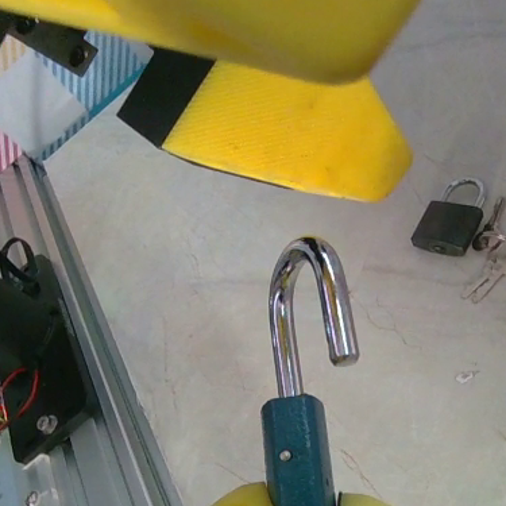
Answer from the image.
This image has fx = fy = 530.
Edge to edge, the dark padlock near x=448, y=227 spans 3.4 cm.
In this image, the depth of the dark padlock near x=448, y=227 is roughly 29.4 cm.
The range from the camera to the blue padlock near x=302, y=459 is 8.1 cm.
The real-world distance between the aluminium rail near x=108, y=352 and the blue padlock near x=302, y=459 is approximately 33.6 cm.
